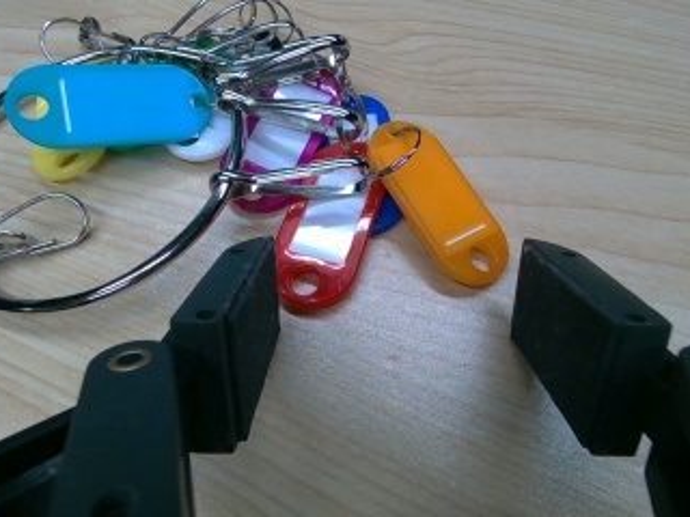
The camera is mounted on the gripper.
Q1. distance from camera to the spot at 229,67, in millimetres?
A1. Roughly 129 millimetres from the viewpoint.

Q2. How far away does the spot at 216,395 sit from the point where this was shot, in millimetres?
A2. The spot at 216,395 sits about 69 millimetres away.

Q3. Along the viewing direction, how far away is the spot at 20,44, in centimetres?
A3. It's roughly 16 centimetres from the lens.

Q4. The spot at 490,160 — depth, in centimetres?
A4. Estimated at 13 centimetres.

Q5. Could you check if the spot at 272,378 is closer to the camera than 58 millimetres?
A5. no

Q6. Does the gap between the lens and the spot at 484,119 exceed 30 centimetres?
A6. no

